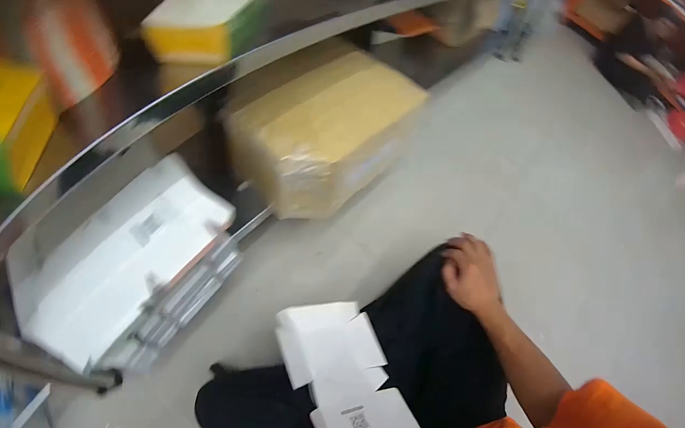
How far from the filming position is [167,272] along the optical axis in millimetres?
388

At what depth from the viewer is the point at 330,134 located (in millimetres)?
549

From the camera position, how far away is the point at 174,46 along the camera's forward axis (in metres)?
0.31

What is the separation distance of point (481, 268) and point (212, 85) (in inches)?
18.99

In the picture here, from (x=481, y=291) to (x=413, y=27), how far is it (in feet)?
2.83

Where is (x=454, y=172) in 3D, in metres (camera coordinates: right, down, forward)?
(0.333, -0.125, 0.956)

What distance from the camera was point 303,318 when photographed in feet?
1.84

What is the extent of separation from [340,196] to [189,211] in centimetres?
31.0

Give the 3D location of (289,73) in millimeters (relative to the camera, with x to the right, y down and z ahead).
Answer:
(-105, -267, 597)

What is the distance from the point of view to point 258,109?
1.758ft

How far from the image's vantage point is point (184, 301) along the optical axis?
506 millimetres

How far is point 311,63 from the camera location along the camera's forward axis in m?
0.63

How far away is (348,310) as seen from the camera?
1.957 feet

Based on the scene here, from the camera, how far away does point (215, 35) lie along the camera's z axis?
30.6cm

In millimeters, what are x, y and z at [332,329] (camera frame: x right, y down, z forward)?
(-19, 202, 562)
